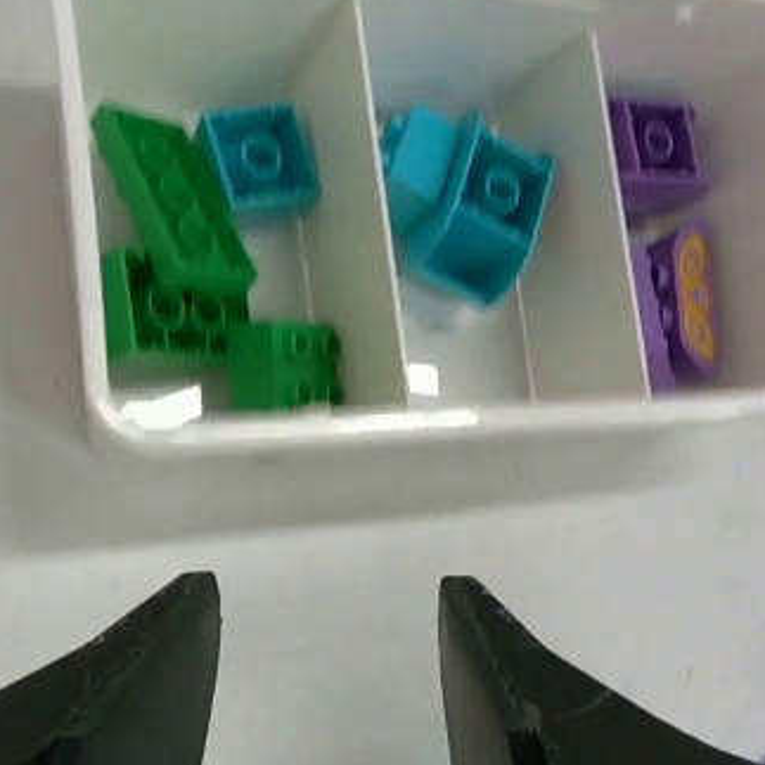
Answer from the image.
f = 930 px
On which side, left or right, of the fingers is the teal-blue lego at x=259, y=150?
Left
On which side, left or right, of the fingers is the white tray at x=190, y=13?
Left
On which side, left or right, of the fingers is the green lego at x=169, y=185?
Left
How far forward of the tool tip is the white tray at x=190, y=13, along the tool axis?
About 192 millimetres
Is the green lego at x=169, y=185 still farther away than 230 millimetres along the line the tool tip is pointing?
No
Can you tell how far the teal-blue lego at x=259, y=150 is from the camera?
About 294 millimetres
